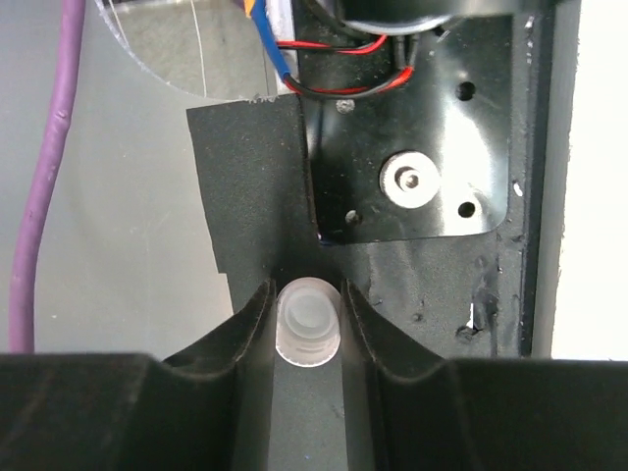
Which has the lower depth value, pixel (579, 334) or pixel (514, 424)?
Answer: Pixel (514, 424)
